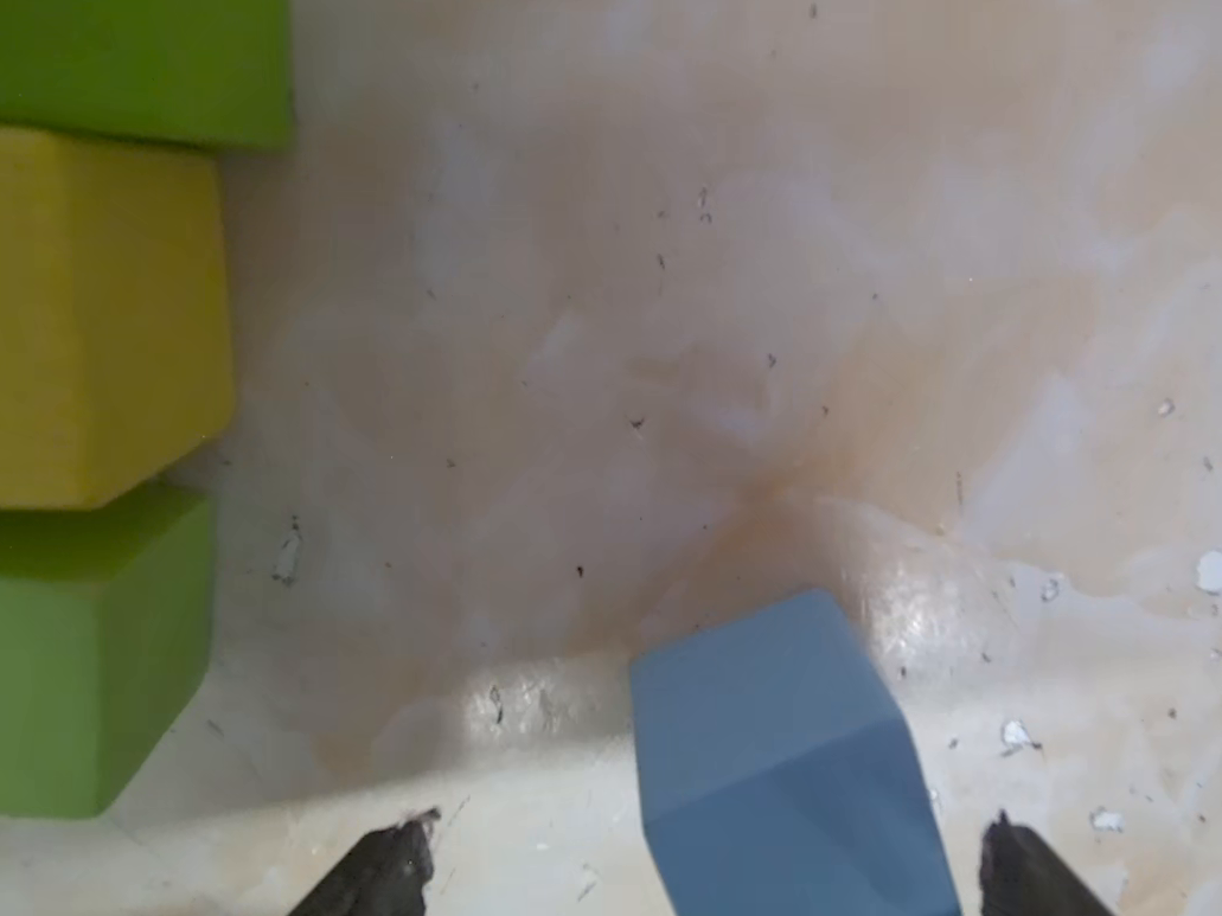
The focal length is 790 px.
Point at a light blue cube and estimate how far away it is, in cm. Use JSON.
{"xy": [786, 805], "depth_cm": 8.4}
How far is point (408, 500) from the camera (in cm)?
10.1
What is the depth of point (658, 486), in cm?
10.5
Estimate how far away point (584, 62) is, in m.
0.091
